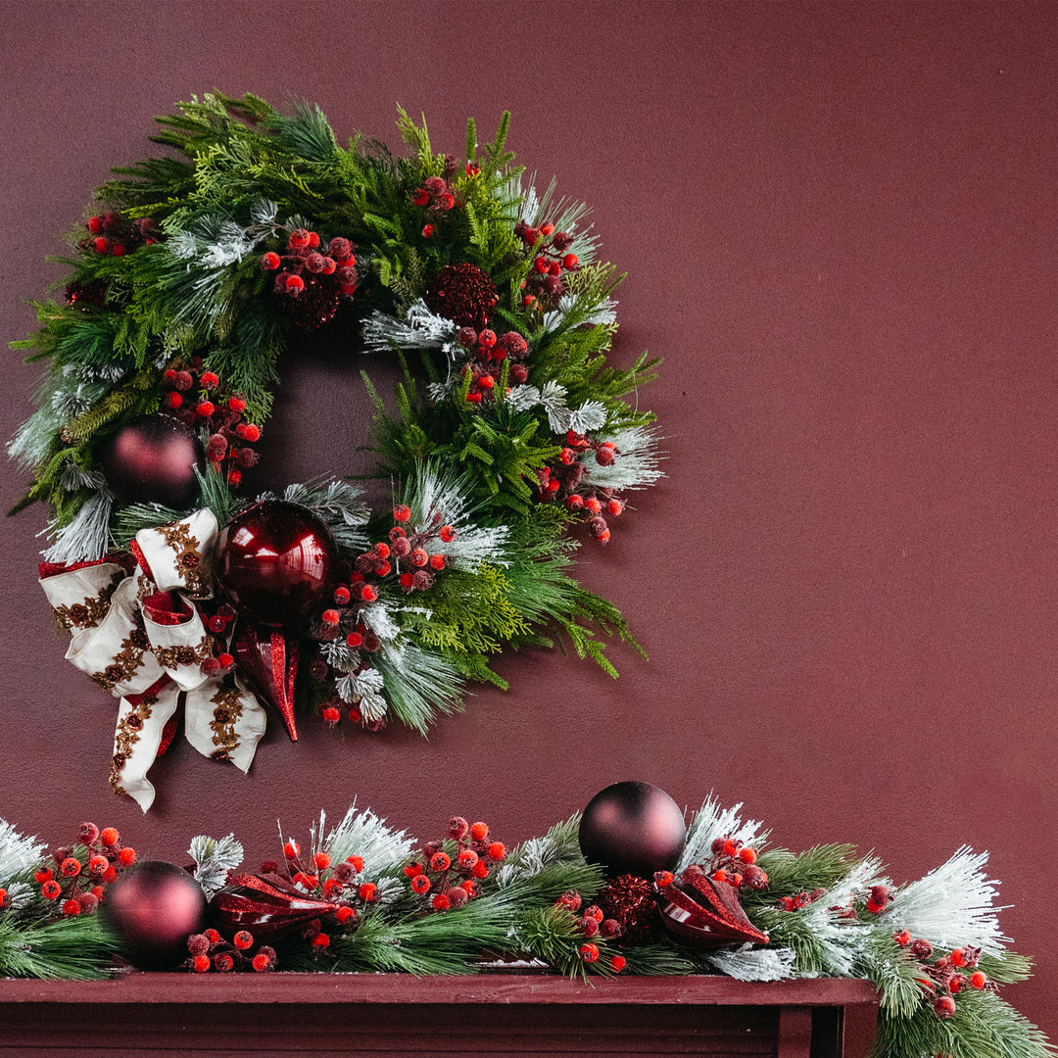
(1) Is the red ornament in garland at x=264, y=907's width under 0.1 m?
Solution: Yes
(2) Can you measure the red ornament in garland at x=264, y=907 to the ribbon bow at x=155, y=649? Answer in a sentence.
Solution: The distance from the red ornament in garland at x=264, y=907 to the ribbon bow at x=155, y=649 is 0.30 m.
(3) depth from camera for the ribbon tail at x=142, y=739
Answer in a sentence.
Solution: In this image, the depth of the ribbon tail at x=142, y=739 is roughly 1.48 m.
